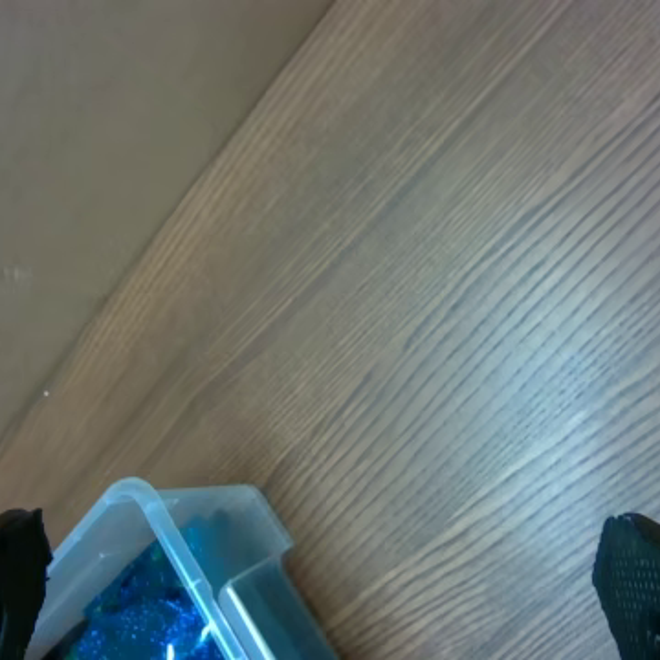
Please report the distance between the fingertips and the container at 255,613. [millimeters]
340
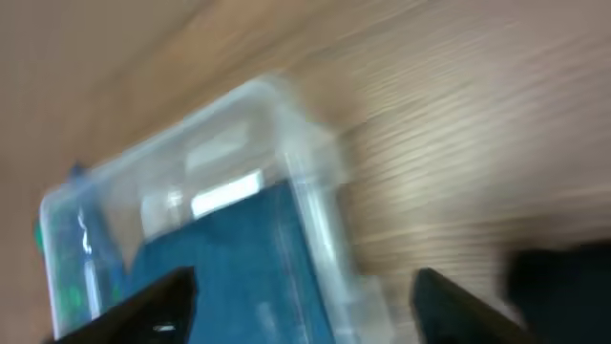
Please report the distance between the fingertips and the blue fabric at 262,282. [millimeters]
257
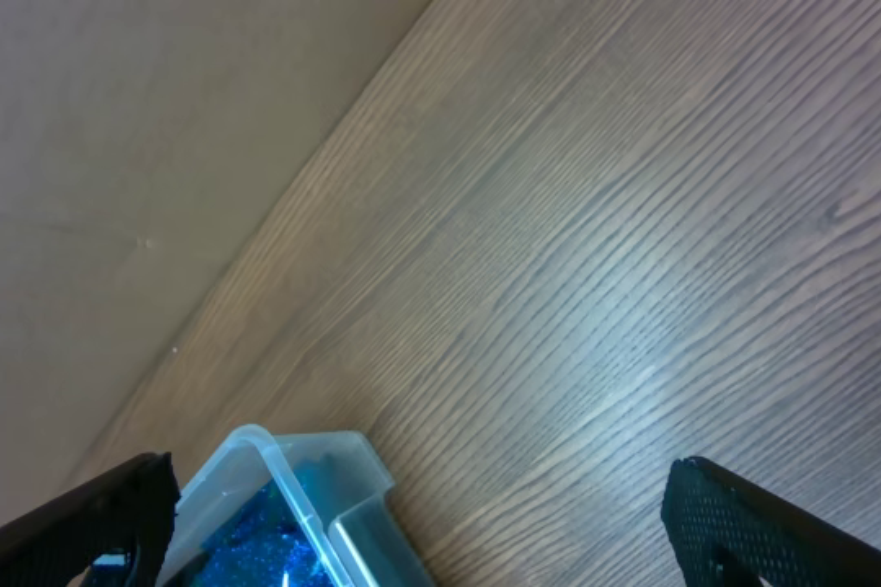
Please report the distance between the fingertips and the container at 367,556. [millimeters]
338
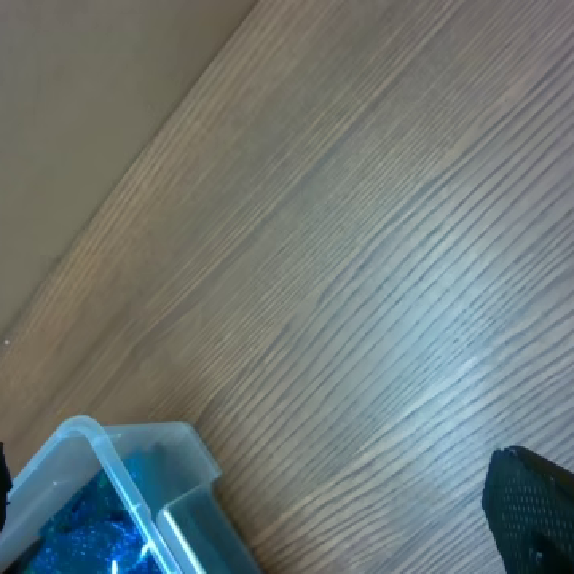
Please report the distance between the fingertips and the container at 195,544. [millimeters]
338
